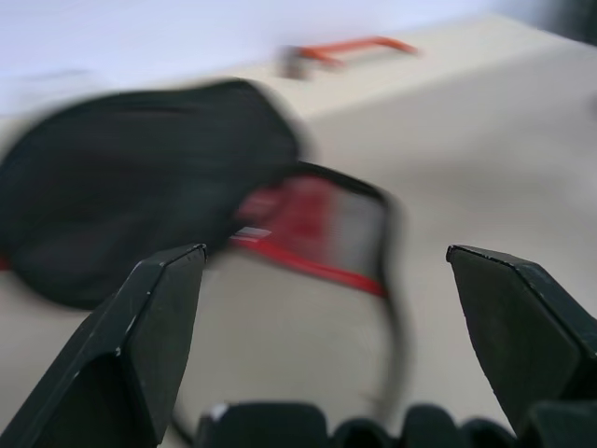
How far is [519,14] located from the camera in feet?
2.473

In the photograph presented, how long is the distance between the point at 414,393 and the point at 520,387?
5.91 inches

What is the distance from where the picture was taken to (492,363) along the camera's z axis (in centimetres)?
8.1

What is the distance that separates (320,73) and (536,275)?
0.497m

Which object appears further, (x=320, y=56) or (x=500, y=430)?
(x=320, y=56)

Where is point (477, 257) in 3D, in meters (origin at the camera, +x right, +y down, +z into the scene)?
(0.044, 0.008, 0.091)

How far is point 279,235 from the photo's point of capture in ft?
1.005

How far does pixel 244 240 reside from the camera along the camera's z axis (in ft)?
0.988

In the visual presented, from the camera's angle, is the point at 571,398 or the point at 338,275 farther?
the point at 338,275

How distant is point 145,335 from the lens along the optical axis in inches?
2.55

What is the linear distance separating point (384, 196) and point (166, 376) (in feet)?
0.965

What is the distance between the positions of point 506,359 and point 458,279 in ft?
0.090

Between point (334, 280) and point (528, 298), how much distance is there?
0.689ft

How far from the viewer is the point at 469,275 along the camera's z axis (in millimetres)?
94

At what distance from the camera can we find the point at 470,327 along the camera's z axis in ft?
0.304

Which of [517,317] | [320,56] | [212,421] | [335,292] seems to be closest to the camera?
[212,421]

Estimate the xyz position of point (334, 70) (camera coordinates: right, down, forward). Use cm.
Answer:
(5.2, -22.2, 52.4)

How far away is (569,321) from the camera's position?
0.063 metres

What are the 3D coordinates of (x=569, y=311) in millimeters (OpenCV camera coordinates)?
(49, 15, 65)

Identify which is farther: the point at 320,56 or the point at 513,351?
the point at 320,56

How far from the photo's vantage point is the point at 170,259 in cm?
8.0

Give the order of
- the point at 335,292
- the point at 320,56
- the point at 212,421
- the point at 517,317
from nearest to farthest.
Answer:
the point at 212,421 < the point at 517,317 < the point at 335,292 < the point at 320,56
